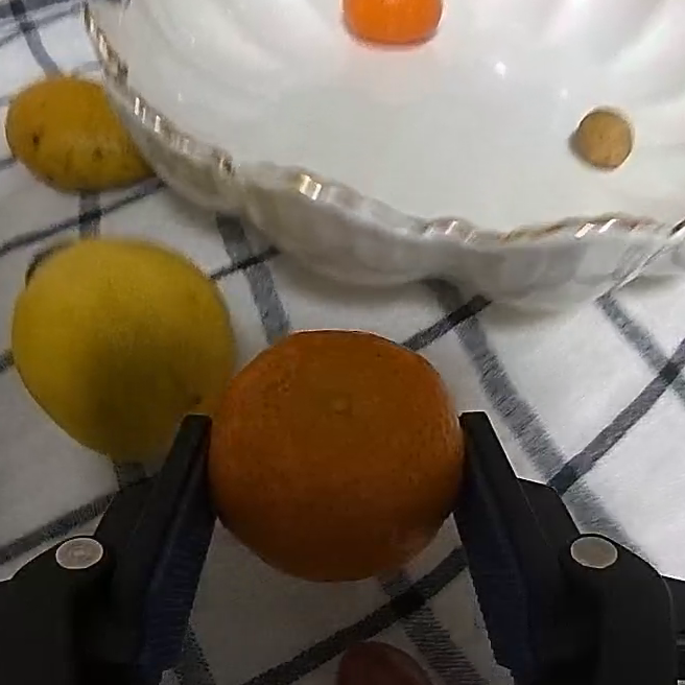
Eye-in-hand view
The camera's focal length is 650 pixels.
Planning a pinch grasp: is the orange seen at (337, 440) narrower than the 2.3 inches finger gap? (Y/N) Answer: Y
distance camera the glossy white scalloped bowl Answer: 9.5 inches.
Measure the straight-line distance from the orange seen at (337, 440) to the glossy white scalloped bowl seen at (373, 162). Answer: Just about 6.3 inches.
